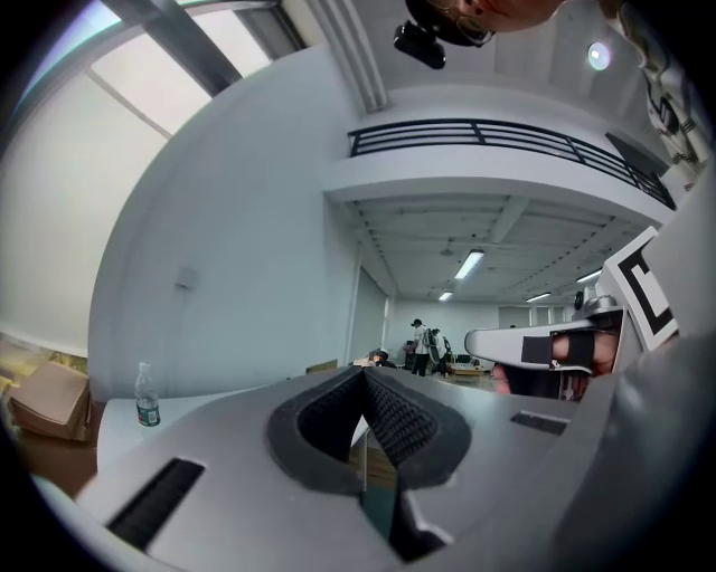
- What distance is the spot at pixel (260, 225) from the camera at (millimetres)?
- About 885 mm
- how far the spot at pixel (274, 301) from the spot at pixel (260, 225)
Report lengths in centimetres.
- About 49.0 cm
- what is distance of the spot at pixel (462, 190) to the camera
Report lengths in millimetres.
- About 1208 mm
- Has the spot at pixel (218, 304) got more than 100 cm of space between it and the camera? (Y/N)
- N
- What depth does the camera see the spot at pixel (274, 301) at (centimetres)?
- About 104.1 cm
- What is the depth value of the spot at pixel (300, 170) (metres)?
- About 1.146 m
